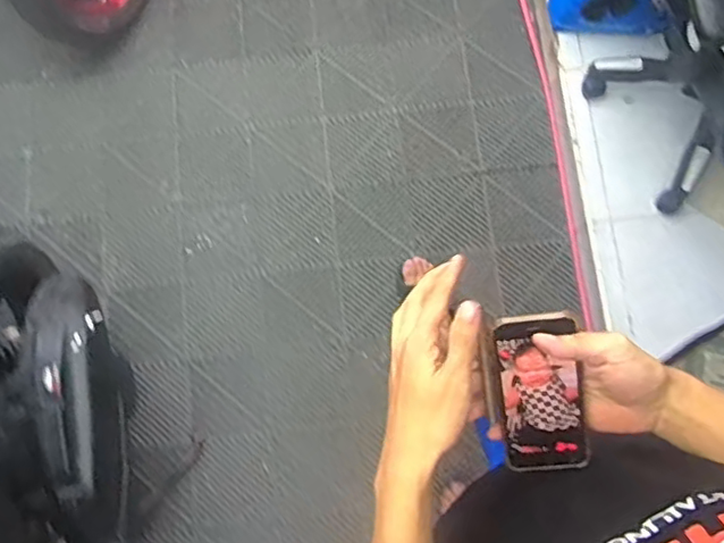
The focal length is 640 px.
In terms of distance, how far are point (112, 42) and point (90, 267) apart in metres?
0.63

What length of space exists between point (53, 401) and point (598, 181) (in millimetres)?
1263

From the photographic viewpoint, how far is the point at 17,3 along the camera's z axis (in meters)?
1.44

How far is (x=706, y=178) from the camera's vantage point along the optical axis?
58.28 inches

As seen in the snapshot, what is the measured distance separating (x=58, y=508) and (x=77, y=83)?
1183 millimetres

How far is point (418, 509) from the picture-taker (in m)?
0.47

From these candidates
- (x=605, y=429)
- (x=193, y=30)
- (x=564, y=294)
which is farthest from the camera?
(x=193, y=30)

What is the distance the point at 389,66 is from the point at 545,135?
455 mm

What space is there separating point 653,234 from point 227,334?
105.3cm

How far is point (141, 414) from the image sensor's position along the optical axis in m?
1.56

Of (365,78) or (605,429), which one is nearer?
(605,429)

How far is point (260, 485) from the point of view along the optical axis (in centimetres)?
152.0

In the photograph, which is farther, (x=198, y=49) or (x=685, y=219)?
(x=198, y=49)

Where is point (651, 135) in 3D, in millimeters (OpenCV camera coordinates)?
(707, -331, 1571)

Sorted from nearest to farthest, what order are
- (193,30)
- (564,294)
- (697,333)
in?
1. (697,333)
2. (564,294)
3. (193,30)

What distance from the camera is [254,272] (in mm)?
1634

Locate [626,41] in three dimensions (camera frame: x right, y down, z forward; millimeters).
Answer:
(637, -553, 1550)

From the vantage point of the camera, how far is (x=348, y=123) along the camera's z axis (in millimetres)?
1713

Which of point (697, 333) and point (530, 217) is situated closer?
point (697, 333)

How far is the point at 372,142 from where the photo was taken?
1.70 meters

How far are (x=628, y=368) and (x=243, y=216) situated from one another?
1.31 meters

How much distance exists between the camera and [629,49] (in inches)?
59.67

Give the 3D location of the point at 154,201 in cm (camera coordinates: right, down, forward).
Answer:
(-54.0, -18.2, 167.9)
